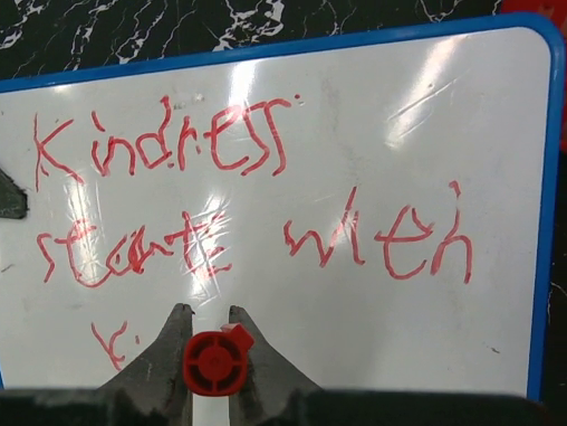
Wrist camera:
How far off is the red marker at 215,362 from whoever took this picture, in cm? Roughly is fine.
Depth: 9 cm.

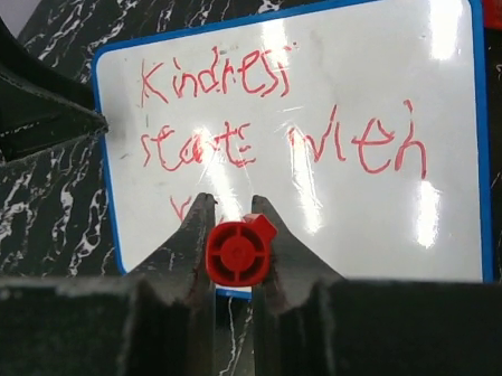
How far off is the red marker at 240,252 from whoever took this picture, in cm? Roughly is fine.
Depth: 9 cm.

